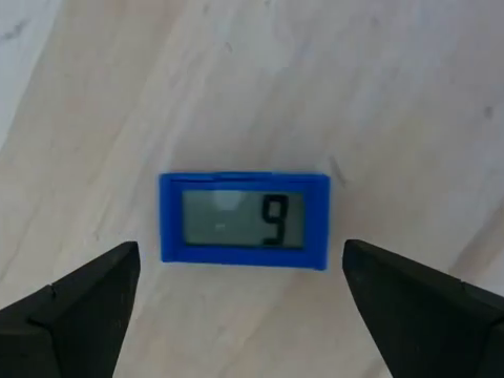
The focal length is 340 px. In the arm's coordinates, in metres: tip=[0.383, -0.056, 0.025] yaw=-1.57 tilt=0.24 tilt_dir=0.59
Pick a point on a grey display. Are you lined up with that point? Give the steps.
Grey display: at (245, 219)
Where the gripper would land: (242, 227)
Gap right in the image ≈ 0.001 m
Gap up in the image ≈ 0.003 m
Image right, in the arm's axes = (cos(yaw), sin(yaw)) = (cos(-1.57), sin(-1.57)) = (0.001, -1.000)
Image up, in the arm's axes = (-sin(yaw), cos(yaw)) = (1.000, 0.001)
Move = gap right * image right + gap up * image up = 0.001 * (0.001, -1.000) + 0.003 * (1.000, 0.001) = (0.003, -0.001) m
Target = tip + move = (0.383, -0.056) + (0.003, -0.001) = (0.386, -0.057) m
Length of the move = sqrt(0.003^2 + (-0.001)^2) = 0.003 m
Lined up (within 0.02 m)? 0.003 < 0.02, so yes
